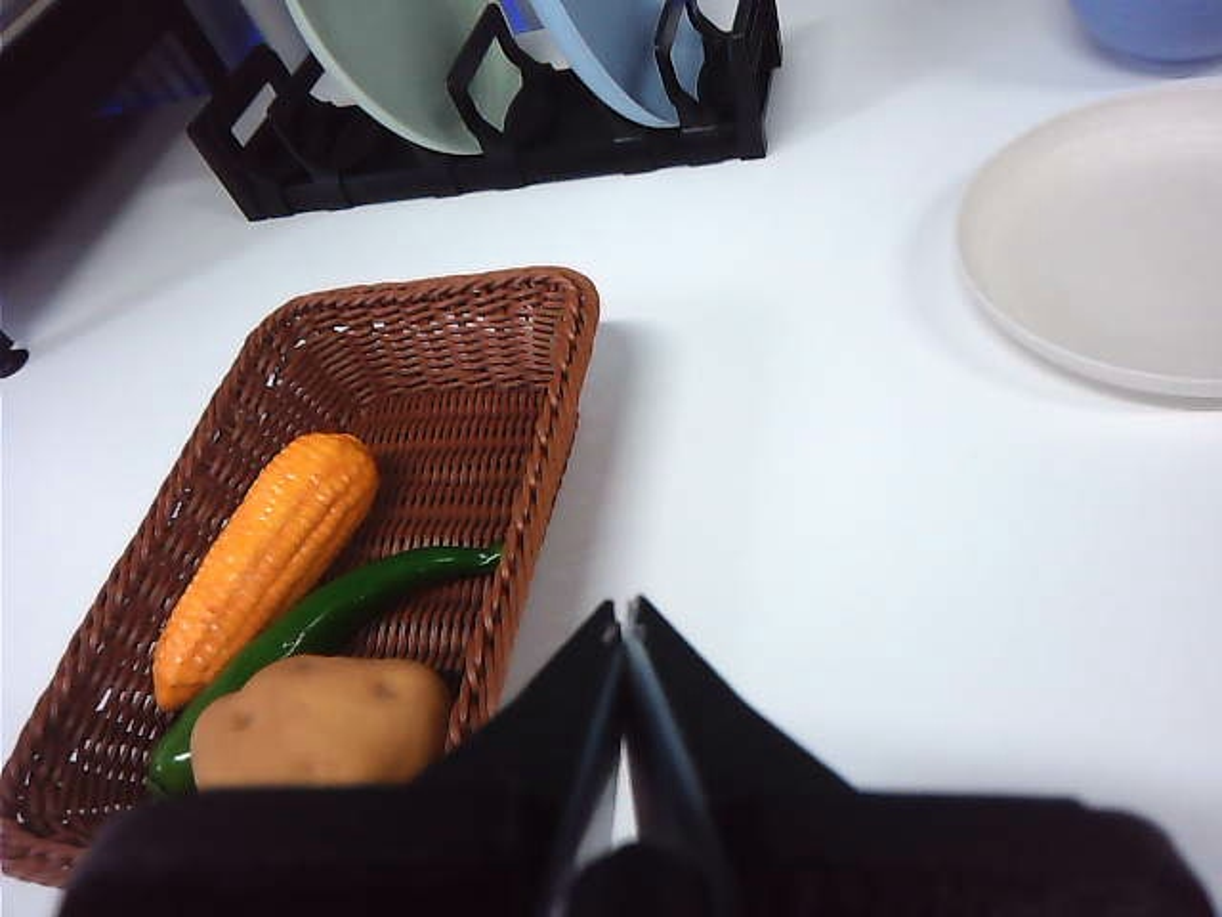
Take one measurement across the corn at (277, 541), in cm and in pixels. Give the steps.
True size ≈ 13.6 cm
Endpoints: (159, 704), (354, 437)
Size in the image = √((354 − 159)² + (704 − 437)²) = 331 px
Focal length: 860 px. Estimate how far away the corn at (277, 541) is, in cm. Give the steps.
Distance = focal length × true size ÷ size in the image = 860 × 13.6 ÷ 331 = 35.3 cm
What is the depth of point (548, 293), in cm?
42.3
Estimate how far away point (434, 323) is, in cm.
45.0
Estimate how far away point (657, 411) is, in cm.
44.0
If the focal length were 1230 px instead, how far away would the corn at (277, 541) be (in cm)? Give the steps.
Distance = focal length × true size ÷ size in the image = 1230 × 13.6 ÷ 331 = 50.5 cm
